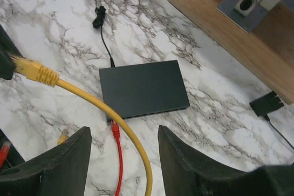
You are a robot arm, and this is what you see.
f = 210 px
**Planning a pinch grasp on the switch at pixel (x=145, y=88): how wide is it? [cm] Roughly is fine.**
~10 centimeters

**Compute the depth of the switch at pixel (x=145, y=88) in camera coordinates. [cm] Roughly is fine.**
~40 centimeters

